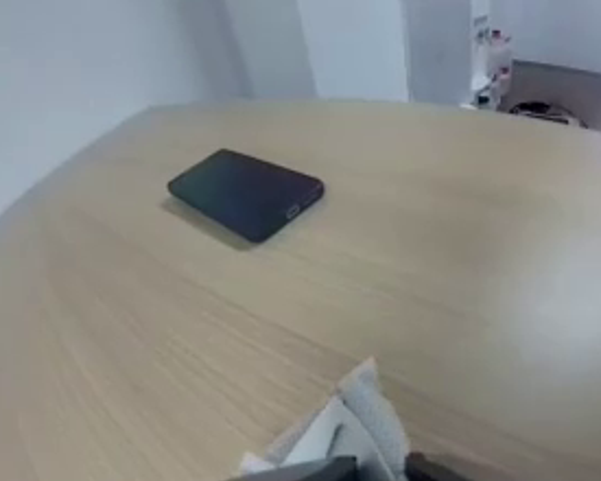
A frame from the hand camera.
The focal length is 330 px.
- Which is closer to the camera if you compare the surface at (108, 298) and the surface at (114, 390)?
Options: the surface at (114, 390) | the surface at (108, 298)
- the surface at (114, 390)
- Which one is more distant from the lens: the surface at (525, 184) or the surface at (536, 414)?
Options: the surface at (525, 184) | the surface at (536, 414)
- the surface at (525, 184)
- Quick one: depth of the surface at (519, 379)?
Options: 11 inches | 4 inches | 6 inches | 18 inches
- 4 inches
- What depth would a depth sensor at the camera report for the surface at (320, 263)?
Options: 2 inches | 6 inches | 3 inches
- 6 inches
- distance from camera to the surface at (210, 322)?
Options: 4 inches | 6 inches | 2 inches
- 6 inches
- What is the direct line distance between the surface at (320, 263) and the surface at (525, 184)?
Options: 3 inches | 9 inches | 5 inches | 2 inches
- 5 inches
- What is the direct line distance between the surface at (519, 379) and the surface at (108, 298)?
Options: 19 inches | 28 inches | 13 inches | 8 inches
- 8 inches
